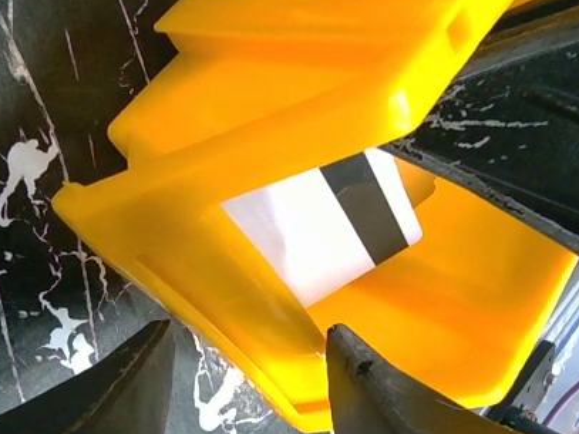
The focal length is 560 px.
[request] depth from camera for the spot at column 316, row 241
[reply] Roughly 6.7 inches from the viewpoint.
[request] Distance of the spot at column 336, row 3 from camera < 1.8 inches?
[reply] No.
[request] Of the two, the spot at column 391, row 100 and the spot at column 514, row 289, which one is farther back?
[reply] The spot at column 514, row 289 is farther.
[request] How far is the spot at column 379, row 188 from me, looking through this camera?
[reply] The spot at column 379, row 188 sits about 6.7 inches away.
